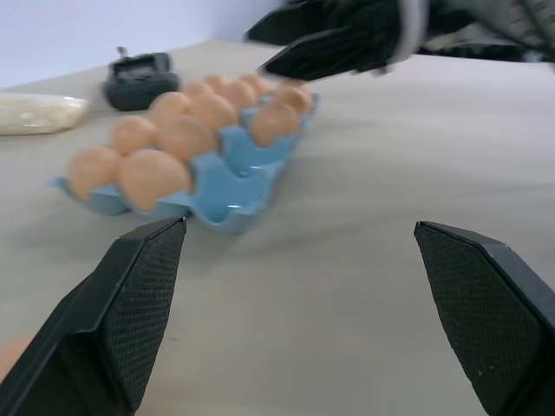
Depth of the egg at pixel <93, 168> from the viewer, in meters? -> About 0.215 meters
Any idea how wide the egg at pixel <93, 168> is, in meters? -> About 0.038 meters
